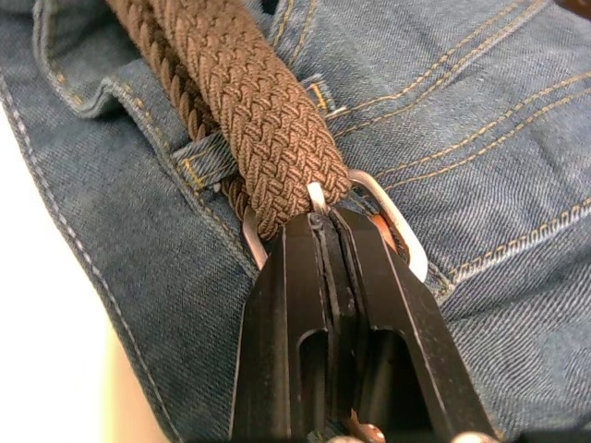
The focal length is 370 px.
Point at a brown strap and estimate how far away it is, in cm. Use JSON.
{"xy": [204, 46], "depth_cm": 10.2}
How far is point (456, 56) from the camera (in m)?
0.147
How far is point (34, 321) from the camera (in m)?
0.106
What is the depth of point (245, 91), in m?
0.099
